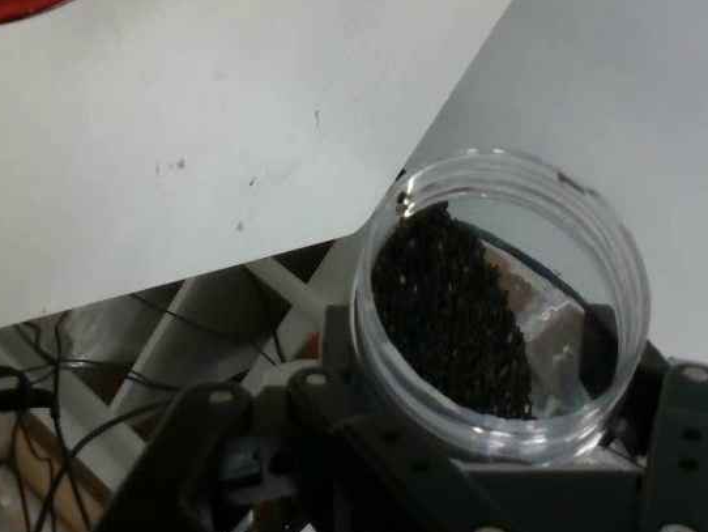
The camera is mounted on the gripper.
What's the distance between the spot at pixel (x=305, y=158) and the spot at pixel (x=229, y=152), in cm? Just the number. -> 11.2
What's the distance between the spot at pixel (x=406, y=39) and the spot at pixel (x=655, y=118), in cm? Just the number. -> 57.1
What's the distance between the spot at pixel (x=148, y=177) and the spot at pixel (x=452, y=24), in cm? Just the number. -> 34.5
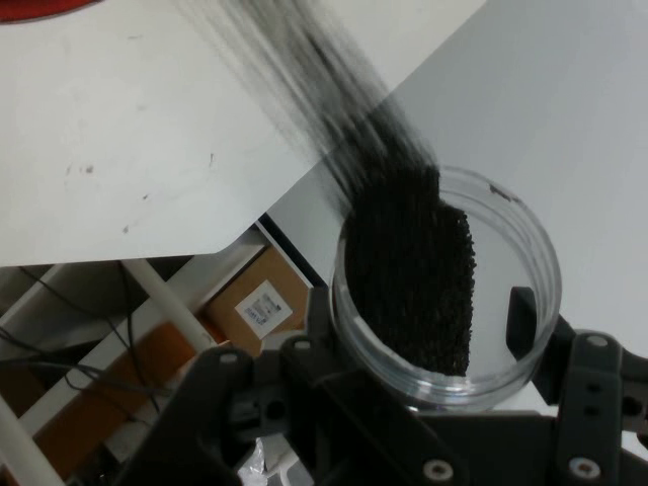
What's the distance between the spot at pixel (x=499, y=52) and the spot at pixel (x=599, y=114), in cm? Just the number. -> 18.5
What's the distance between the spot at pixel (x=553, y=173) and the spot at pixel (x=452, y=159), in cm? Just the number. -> 16.5
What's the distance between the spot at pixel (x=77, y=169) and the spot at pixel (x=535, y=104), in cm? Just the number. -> 79.6
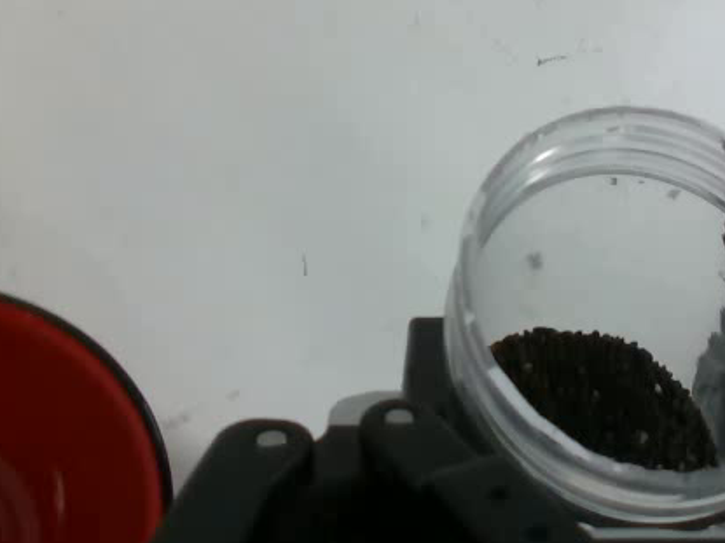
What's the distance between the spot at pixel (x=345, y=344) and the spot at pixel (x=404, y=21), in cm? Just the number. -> 20.0
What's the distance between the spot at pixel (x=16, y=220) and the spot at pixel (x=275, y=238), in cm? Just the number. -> 10.9
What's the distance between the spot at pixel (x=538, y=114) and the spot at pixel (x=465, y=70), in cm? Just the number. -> 4.7
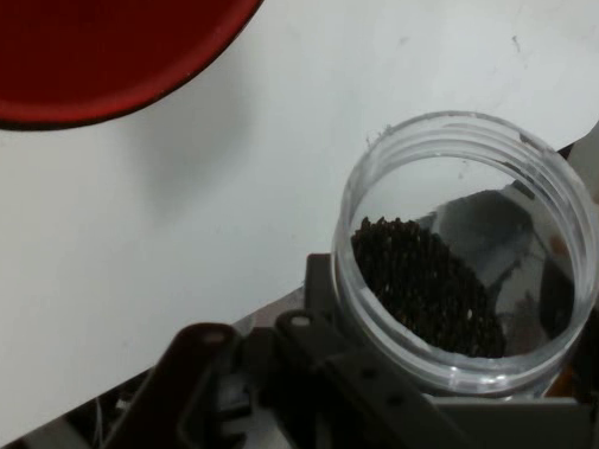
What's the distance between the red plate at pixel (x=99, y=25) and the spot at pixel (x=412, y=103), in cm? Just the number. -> 27.1
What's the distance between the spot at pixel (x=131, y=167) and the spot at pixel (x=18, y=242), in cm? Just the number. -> 5.5
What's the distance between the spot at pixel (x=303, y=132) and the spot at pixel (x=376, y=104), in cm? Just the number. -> 6.3
